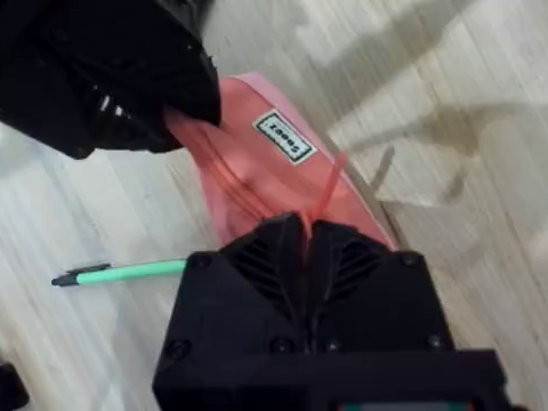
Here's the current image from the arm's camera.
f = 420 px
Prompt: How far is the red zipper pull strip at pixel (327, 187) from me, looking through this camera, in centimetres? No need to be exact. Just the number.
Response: 22

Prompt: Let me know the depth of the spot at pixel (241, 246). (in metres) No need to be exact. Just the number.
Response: 0.18

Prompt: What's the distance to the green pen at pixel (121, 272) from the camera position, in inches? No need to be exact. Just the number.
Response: 14

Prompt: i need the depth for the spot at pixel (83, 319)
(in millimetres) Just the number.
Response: 394

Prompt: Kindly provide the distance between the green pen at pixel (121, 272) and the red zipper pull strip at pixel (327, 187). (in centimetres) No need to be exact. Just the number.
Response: 22

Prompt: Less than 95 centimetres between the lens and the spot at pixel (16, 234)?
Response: yes

